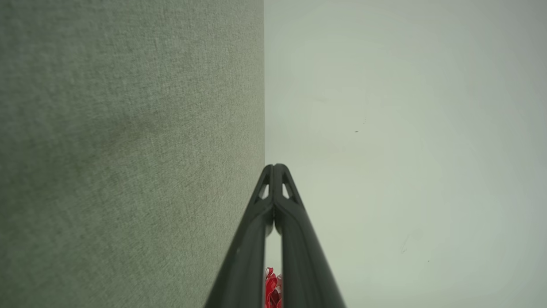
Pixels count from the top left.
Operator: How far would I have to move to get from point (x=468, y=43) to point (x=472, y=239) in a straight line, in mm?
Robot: 418 mm
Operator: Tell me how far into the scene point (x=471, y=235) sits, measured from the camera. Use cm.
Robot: 46.7 cm
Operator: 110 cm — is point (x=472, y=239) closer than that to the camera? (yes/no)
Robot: Yes
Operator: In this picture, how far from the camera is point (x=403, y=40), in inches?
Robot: 14.8 in
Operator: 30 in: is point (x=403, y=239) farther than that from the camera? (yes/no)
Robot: No
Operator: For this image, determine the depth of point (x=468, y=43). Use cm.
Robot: 35.1 cm
